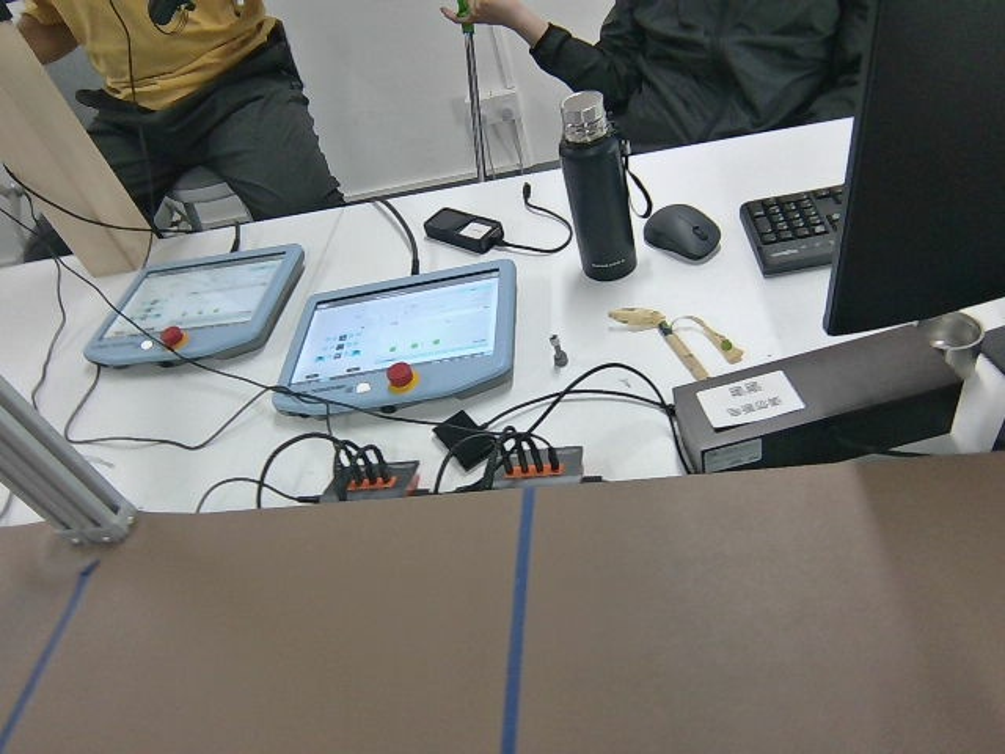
Q: Suppose the monitor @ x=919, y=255 and the black bottle @ x=591, y=150 swapped spots. In the image, which side of the black bottle @ x=591, y=150 would the monitor then be on: right or left?
A: left
Q: If the photo were cut along a vertical line running between the monitor and the black bottle @ x=591, y=150, which piece would hold the monitor, the right or left one?
A: right
